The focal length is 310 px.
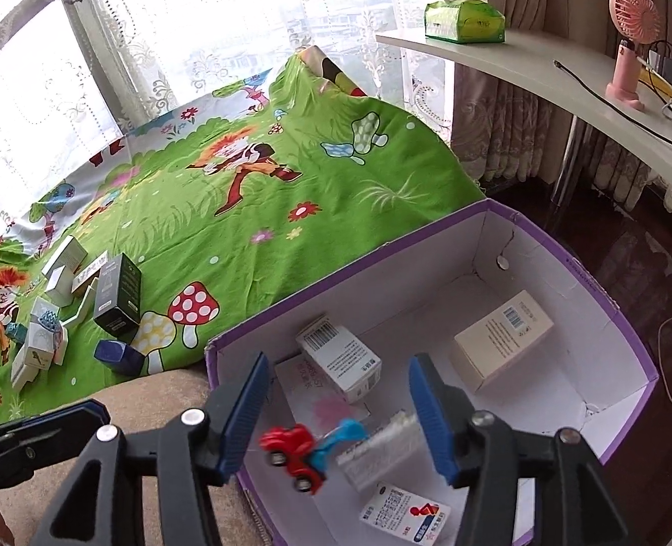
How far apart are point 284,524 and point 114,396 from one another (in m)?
0.16

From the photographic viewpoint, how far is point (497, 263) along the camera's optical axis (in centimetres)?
31.7

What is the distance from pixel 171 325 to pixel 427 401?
257mm

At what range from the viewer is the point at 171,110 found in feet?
1.96

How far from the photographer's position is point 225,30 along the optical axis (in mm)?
518

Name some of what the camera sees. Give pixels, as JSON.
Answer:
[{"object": "red-and-blue plastic toy truck", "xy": [303, 454]}, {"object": "purple cardboard box", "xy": [633, 338]}]

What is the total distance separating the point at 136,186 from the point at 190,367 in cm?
43.5

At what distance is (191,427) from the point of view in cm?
6.8

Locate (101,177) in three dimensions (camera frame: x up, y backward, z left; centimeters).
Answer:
(22.9, -56.2, 56.1)

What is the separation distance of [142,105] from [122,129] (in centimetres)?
8.1

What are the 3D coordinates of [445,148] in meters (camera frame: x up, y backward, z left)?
(0.139, -0.311, -0.121)

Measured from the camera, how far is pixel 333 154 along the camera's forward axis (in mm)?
359

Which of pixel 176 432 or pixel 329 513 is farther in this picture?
pixel 329 513

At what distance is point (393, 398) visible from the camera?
26.1cm

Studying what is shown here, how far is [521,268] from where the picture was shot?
0.928 ft

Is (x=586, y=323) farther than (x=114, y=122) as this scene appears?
No

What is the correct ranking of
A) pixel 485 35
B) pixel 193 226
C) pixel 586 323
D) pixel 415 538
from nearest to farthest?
pixel 415 538
pixel 586 323
pixel 193 226
pixel 485 35

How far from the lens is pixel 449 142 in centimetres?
92.4
